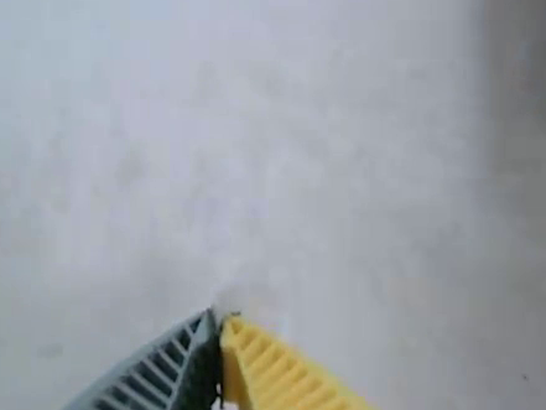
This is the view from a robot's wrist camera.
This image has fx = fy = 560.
Operator: Judging from the image, how far is point x=224, y=347 from point x=149, y=374? Use mm. Roughly is fine. Just the number.
Robot: 18
Operator: point x=367, y=252 or point x=149, y=374 nearer to camera
Robot: point x=149, y=374
Operator: Which one is farther, camera-wise: point x=320, y=191 or point x=100, y=17?
Robot: point x=100, y=17
Operator: Looking at this photo, what's the depth of point x=224, y=347? Use mm. Roughly is fine. Just the number.
Robot: 119
Operator: How much is the distance from point x=432, y=250 to point x=100, y=17? Use mm. Roughly is fine. Just the number.
Robot: 156
Operator: Along the viewing direction, how far away is point x=109, y=98? Use mm. Roughly is fine. Just the number.
Robot: 207
Operator: Range to point x=432, y=250? Use mm. Roughly is fine. Just the number.
Robot: 174
Operator: What is the true 3D distance from point x=367, y=252 to point x=109, y=98? Use mm. Roughly is fine. Just the number.
Robot: 110
